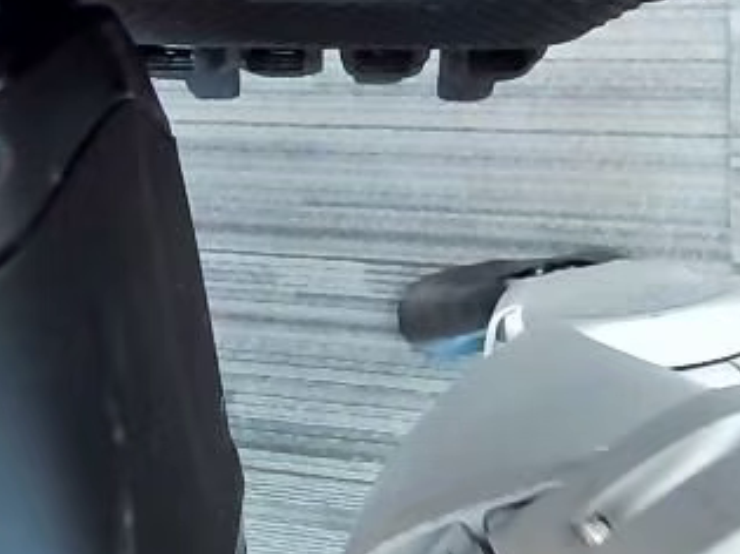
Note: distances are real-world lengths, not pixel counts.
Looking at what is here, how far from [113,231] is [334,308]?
57.2 cm

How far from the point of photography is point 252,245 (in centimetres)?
63.8

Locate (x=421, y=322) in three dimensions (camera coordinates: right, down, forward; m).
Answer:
(0.039, 0.035, 0.571)

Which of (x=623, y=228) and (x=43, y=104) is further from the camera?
(x=623, y=228)

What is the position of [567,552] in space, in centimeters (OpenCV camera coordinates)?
(3.0, 4.3, 12.0)

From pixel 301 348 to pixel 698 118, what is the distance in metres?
0.374

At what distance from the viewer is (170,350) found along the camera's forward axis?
0.220 ft

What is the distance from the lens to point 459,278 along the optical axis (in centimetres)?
56.9

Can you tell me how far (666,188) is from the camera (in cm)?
60.3

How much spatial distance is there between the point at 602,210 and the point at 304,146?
25.5cm

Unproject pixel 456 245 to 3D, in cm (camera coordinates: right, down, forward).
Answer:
(7.3, -2.7, 62.0)

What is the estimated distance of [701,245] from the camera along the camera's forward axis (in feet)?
1.968

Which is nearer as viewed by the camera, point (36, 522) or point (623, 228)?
point (36, 522)

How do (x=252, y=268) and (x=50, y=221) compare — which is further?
(x=252, y=268)

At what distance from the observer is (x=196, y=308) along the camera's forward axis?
0.241ft

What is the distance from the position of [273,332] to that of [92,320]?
585mm

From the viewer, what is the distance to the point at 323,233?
63.2 cm

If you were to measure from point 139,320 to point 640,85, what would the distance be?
0.617m

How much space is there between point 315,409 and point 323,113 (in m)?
0.264

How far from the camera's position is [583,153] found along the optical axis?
24.04 inches

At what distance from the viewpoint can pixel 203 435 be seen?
74 mm
